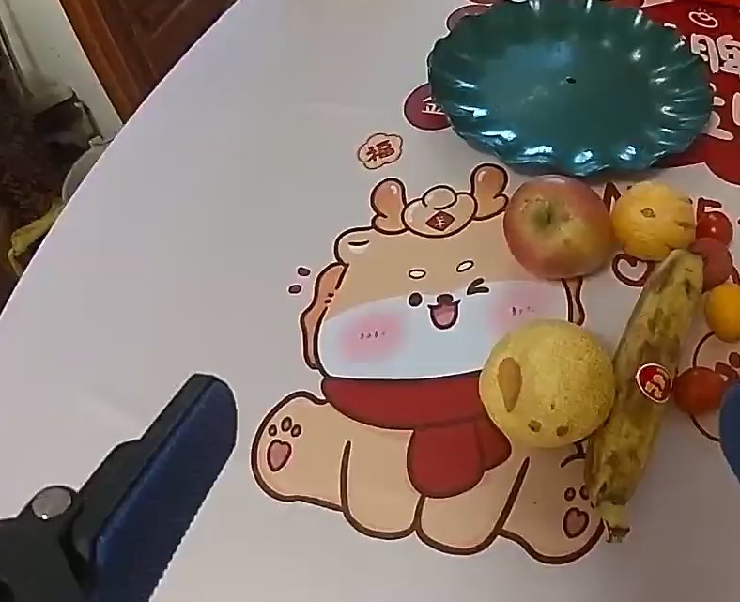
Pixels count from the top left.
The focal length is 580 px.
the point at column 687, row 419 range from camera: 11.6in
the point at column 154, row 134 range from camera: 20.2in
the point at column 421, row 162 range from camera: 17.0in
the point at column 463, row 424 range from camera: 12.8in
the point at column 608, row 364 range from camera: 10.5in
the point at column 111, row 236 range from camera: 17.9in
